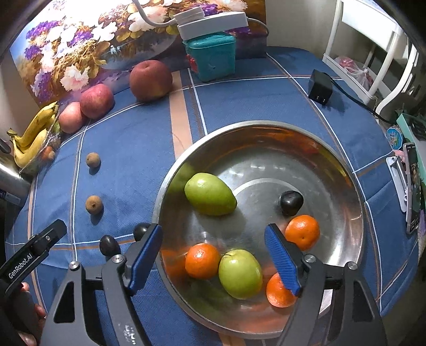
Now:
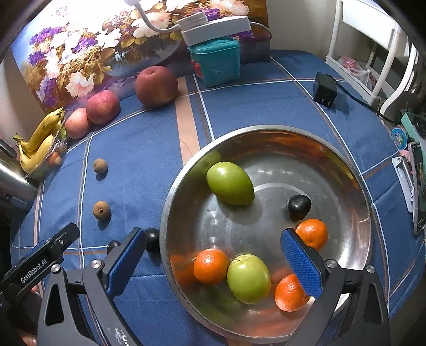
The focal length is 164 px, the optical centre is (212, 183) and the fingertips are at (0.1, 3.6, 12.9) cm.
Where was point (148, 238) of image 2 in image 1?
[141, 232]
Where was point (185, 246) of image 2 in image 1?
[176, 240]
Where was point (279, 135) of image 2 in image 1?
[272, 131]
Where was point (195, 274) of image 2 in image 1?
[186, 268]
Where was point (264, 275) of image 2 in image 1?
[255, 270]
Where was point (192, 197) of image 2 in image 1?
[183, 192]
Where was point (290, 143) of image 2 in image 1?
[283, 138]
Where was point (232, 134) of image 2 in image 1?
[225, 129]
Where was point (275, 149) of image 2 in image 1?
[268, 145]
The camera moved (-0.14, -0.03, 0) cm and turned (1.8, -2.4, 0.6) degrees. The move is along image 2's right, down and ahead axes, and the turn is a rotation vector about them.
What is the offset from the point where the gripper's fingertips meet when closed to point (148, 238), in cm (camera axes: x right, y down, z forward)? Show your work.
Same point in image 1: (141, 232)
Lens distortion: too large to triangulate
Depth: about 15.8 cm
Right of the camera: about -6.7 cm
Down from the camera: about 5.9 cm
From the fingertips = (right, down, depth) - fingertips = (-6.7, 5.9, 15.8) - (0.1, 3.6, 12.9) = (-6.8, 2.3, 2.9) cm
Between the fingers? no
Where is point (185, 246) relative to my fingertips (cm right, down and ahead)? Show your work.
Same point in image 1: (176, 240)
Lens distortion: small
Corrected for the turn = (176, 240) rotated by (-1.8, 2.4, -0.6) degrees = (183, 246)
Parallax in x = 183 - 185 = -2 px, too small to triangulate
Depth: about 15.9 cm
Right of the camera: about -2.8 cm
Down from the camera: about 6.5 cm
From the fingertips = (right, down, depth) - fingertips = (-2.8, 6.5, 15.9) - (0.1, 3.6, 12.9) = (-2.9, 2.9, 3.0) cm
Between the fingers? no
